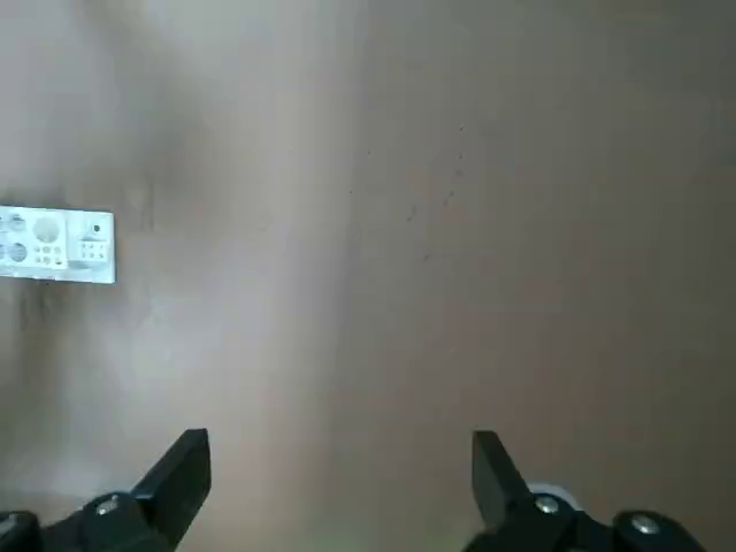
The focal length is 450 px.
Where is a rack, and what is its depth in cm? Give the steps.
Position in the image: (58, 244)
Edge pixels: (55, 279), (59, 209)
Apparent size = sqrt((59 - 55)**2 + (279 - 209)**2) = 70 px
True size ~ 10.0 cm
Distance = focal length * true size / apparent size = 450 * 10.0 / 70 = 64.3 cm
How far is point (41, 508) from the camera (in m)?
0.685
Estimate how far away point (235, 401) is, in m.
0.641
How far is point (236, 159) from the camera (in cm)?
59.5
